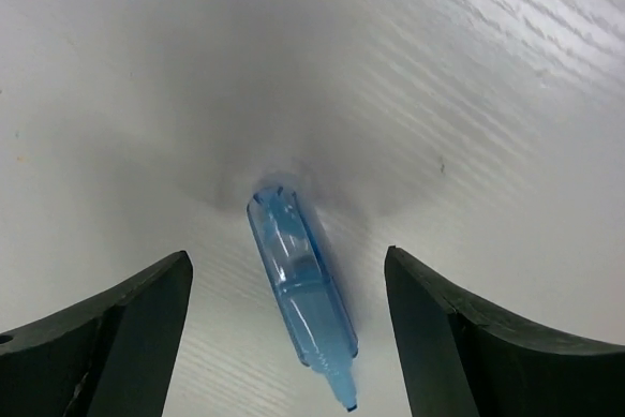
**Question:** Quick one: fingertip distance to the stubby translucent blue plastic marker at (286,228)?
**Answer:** Around 1.5 cm to the stubby translucent blue plastic marker.

